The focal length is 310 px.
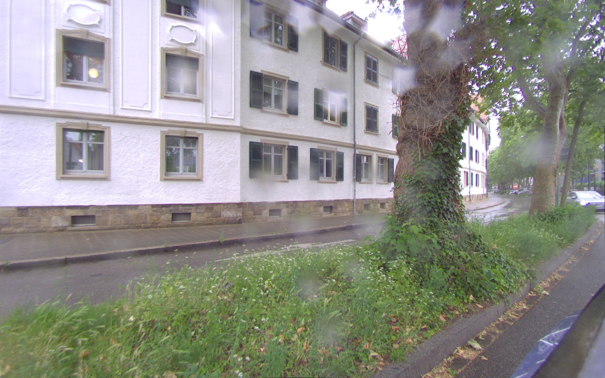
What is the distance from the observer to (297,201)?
1480 centimetres

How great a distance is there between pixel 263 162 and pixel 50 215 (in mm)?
7748

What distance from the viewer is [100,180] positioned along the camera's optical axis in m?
10.8

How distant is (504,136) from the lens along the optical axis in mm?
67399

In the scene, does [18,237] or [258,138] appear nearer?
[18,237]

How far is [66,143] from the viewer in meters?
10.6

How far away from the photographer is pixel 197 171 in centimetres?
1230

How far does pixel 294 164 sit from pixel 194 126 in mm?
4851

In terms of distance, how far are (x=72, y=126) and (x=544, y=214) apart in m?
15.7

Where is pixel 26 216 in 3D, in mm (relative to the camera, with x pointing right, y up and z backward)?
(-8612, -958, -9920)

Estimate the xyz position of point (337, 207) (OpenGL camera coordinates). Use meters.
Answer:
(2.08, -1.14, -16.61)

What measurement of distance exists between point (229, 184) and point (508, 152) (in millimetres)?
75805

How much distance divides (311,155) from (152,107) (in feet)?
23.9

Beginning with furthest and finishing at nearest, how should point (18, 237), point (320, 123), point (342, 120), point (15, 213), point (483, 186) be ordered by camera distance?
point (483, 186) → point (342, 120) → point (320, 123) → point (15, 213) → point (18, 237)

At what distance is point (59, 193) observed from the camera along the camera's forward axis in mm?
10361

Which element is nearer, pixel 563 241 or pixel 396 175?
pixel 396 175

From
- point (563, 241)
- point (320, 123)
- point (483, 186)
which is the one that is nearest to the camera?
point (563, 241)

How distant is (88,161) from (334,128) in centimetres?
1109

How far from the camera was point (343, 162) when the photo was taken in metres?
17.0

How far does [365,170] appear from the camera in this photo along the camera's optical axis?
18804 millimetres

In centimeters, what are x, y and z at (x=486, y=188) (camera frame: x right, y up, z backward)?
(2686, -46, -4464)

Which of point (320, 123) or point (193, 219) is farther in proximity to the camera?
point (320, 123)

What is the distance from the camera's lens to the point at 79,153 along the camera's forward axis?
36.4 ft
